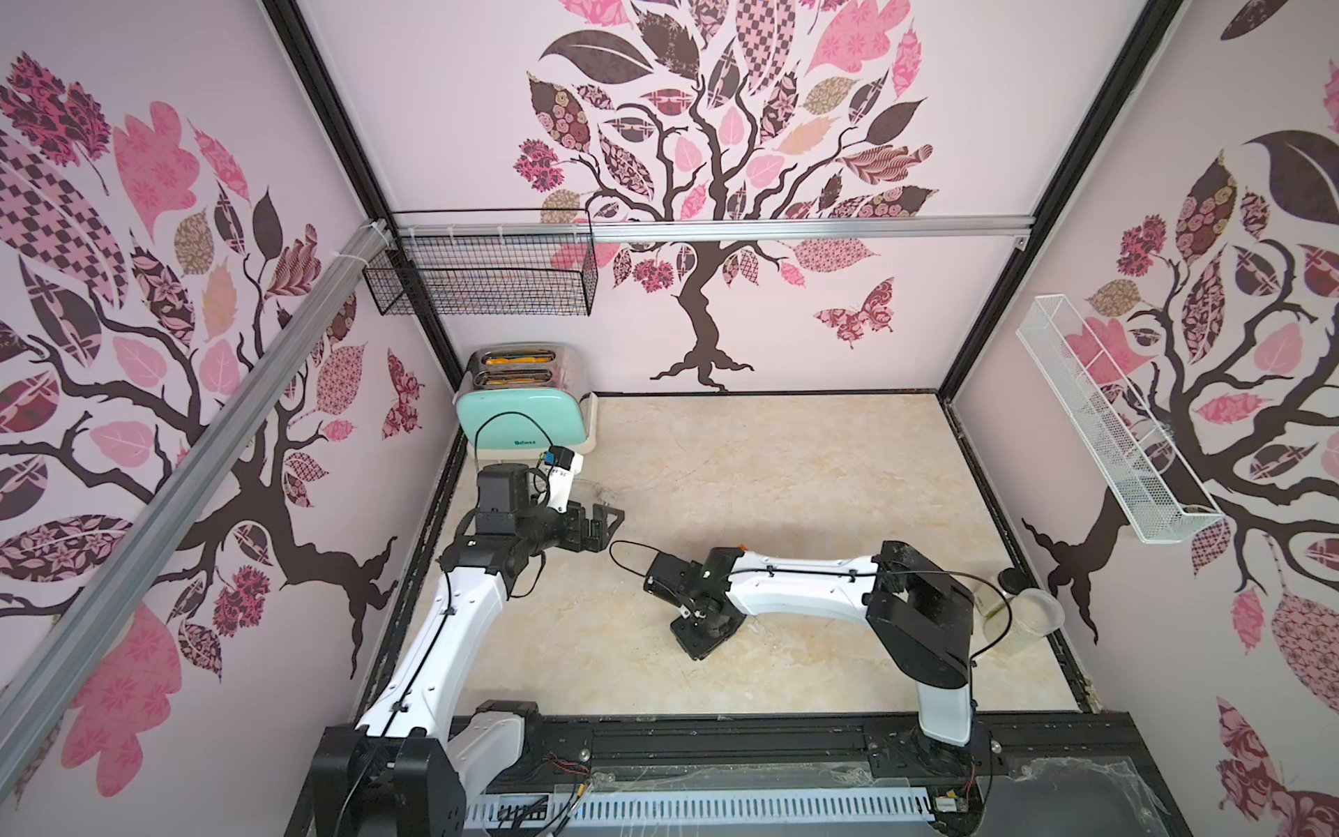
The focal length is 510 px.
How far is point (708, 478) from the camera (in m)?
1.088
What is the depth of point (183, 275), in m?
0.563
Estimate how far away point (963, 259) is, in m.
1.023
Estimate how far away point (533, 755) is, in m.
0.674
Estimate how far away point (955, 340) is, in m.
1.183
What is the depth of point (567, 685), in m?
0.828
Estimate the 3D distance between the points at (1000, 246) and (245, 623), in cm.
138.6
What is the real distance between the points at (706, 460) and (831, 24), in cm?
76.5
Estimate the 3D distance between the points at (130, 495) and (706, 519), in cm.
79.8
